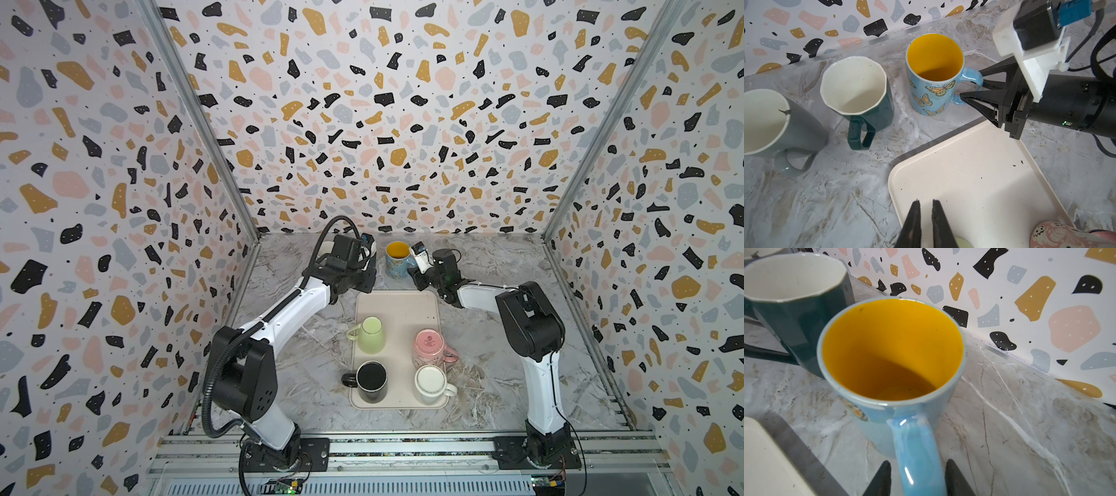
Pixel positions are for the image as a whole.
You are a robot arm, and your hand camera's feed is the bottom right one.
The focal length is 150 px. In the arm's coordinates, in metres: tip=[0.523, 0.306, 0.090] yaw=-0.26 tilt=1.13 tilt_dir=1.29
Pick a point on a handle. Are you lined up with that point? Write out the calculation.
Handle: pixel (918, 458)
Going straight down, the gripper lands at: (916, 467)
Error right in the picture ≈ -0.001 m
Error up in the picture ≈ -0.002 m
Picture right, in the arm's axes = (cos(yaw), sin(yaw)) = (cos(-0.26), sin(-0.26)) = (0.966, -0.257)
Picture up, in the arm's axes = (-sin(yaw), cos(yaw)) = (0.257, 0.966)
Move = error right * picture right + error up * picture up = -0.001 * (0.966, -0.257) + (-0.002) * (0.257, 0.966) = (-0.001, -0.002) m
Goal = tip + move = (0.523, 0.306) + (-0.001, -0.002) = (0.522, 0.304) m
Length of the move = sqrt((-0.001)^2 + (-0.002)^2) = 0.002 m
Lined up (within 0.02 m)? 0.002 < 0.02, so yes
